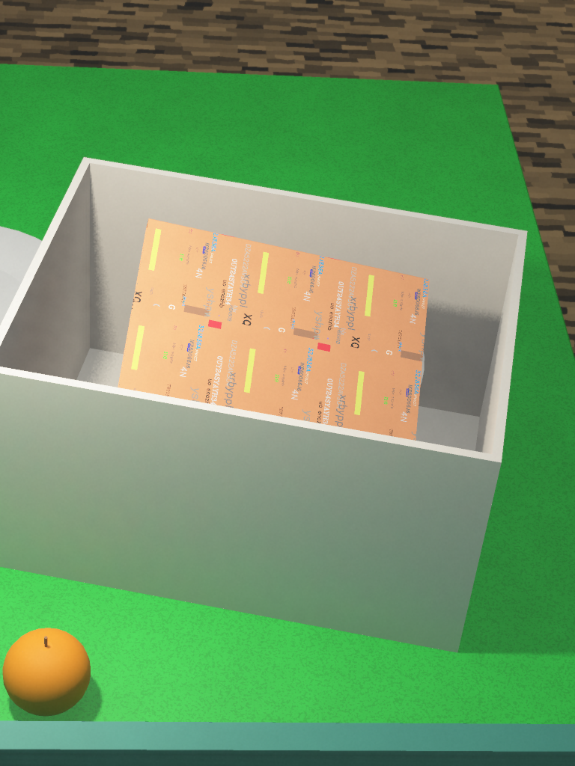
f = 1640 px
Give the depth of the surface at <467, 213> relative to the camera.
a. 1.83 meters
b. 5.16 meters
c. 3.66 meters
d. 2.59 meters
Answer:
a. 1.83 meters
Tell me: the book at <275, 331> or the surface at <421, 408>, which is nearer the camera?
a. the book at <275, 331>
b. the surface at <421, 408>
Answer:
a. the book at <275, 331>
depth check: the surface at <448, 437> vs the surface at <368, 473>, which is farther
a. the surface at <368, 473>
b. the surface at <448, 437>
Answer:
b. the surface at <448, 437>
